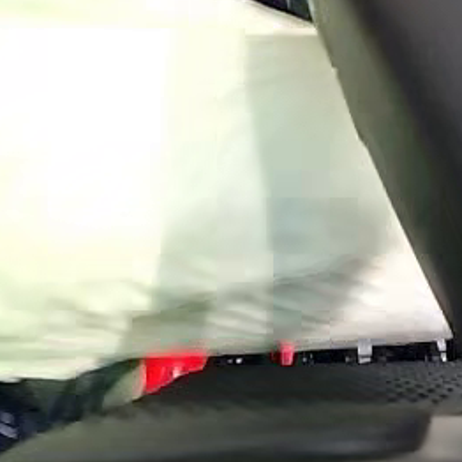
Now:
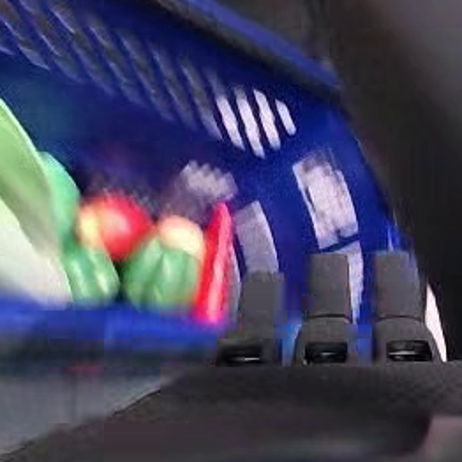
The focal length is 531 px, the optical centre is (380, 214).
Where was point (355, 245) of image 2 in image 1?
out of view
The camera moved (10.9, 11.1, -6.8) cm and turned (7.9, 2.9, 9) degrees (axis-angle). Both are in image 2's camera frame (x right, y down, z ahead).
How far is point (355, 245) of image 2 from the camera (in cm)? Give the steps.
Match in image 1: out of view, so can't triangulate
Depth: about 51.8 cm
